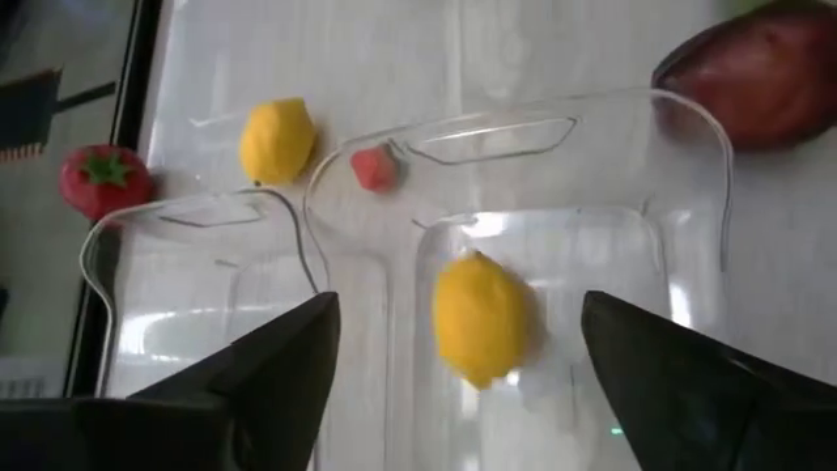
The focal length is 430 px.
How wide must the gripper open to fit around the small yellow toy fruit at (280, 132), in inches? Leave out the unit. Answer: 2.1
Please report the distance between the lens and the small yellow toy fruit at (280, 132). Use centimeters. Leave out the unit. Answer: 30.3
